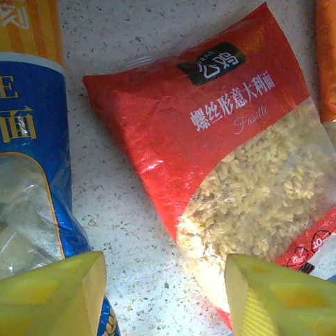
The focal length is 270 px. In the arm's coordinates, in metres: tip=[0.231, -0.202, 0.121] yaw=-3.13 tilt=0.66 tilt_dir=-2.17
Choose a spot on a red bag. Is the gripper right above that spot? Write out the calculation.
Red bag: pixel (231, 161)
Spot straight below the gripper: (102, 223)
Error right in the image ≈ 0.079 m
Error up in the image ≈ 0.044 m
Image right, in the arm's axes = (cos(yaw), sin(yaw)) = (cos(-3.13), sin(-3.13)) = (-1.000, -0.012)
Image up, in the arm's axes = (-sin(yaw), cos(yaw)) = (0.012, -1.000)
Move = error right × image right + error up × image up = 0.079 × (-1.000, -0.012) + 0.044 × (0.012, -1.000) = (-0.078, -0.045) m
Goal = tip + move = (0.231, -0.202) + (-0.078, -0.045) = (0.153, -0.247) m
Distance to move = √((-0.078)² + (-0.045)²) = 0.090 m
Lined up (within 0.02 m)? 0.090 ≥ 0.02, so no
